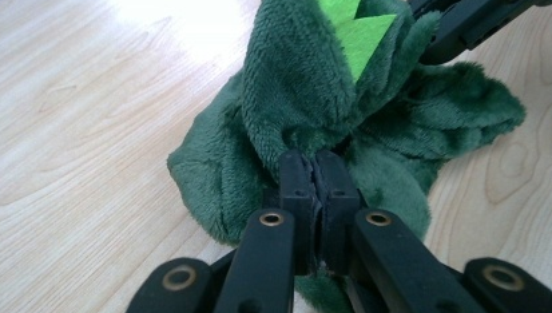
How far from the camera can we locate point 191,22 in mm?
254

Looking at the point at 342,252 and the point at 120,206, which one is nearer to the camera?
the point at 342,252

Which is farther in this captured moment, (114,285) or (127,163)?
(127,163)

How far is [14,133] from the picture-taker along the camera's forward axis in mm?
210

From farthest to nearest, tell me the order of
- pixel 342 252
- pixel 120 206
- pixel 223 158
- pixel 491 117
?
1. pixel 120 206
2. pixel 491 117
3. pixel 223 158
4. pixel 342 252

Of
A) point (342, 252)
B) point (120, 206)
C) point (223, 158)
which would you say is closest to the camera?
point (342, 252)

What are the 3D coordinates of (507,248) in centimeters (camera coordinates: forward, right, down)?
(14.1, 11.4, 4.5)

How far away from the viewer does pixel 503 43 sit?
205 millimetres

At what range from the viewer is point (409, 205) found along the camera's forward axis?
4.58 inches

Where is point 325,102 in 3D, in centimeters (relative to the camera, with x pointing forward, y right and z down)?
(9.7, 1.6, -1.8)

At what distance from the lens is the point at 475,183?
0.519 ft

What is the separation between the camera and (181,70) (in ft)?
0.738

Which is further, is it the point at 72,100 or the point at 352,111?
the point at 72,100

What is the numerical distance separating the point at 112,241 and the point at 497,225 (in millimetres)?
206

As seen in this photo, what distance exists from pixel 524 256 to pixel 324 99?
0.131m

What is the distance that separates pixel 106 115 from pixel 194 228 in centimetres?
11.4

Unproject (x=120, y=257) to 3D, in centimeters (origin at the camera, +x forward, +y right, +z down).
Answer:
(15.8, -8.5, 5.5)

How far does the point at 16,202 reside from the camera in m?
0.181

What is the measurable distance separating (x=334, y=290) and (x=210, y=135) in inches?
2.79

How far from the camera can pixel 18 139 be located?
0.206 m

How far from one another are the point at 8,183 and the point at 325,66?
219 mm

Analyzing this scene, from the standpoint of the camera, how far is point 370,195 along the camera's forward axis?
119 millimetres

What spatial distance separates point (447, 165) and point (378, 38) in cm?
10.7
